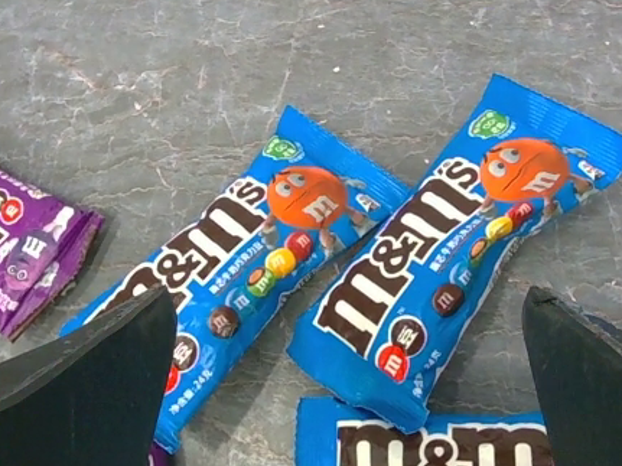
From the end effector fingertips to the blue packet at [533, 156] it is 4.5 in.
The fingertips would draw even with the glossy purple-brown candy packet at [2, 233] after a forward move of 3.3 in.
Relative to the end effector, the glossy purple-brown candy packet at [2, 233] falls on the left.
